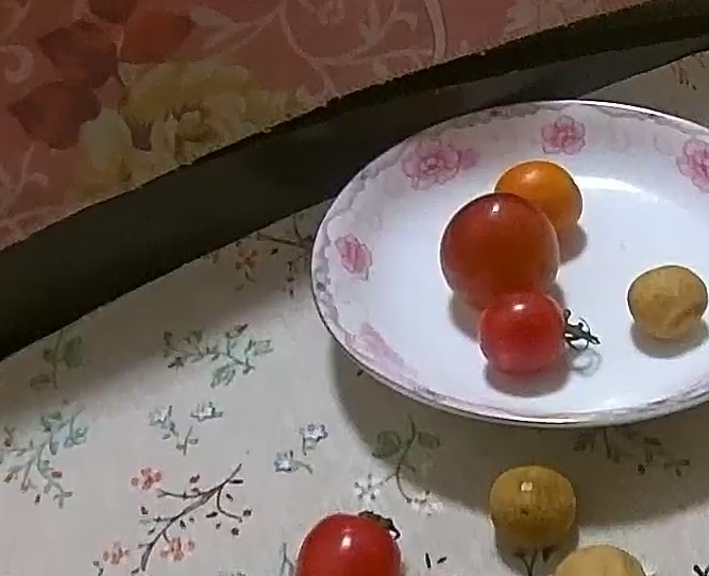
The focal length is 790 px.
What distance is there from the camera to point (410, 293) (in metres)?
0.303

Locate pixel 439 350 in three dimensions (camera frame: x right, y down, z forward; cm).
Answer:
(3.0, 2.2, 27.8)

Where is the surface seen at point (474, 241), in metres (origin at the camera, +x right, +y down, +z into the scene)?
(0.041, -0.017, 0.272)

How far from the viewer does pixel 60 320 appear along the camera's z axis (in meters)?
0.351

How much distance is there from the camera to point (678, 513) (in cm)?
21.9

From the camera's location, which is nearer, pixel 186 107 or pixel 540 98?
pixel 186 107

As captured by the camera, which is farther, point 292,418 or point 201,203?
point 201,203

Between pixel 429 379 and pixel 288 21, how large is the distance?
0.160 meters

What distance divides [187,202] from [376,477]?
0.501 feet

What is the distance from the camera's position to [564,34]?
0.342 metres

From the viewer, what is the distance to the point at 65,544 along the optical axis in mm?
263

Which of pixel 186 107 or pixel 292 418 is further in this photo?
pixel 186 107

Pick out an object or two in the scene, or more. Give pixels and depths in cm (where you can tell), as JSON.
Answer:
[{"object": "floral worktop", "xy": [40, 493], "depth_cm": 28.4}, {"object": "plate", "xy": [669, 397]}]

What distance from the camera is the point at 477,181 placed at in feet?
1.115

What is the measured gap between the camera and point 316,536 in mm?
215

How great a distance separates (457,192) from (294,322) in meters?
0.089

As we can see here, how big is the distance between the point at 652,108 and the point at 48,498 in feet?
0.972

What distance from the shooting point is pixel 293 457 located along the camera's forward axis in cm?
26.8
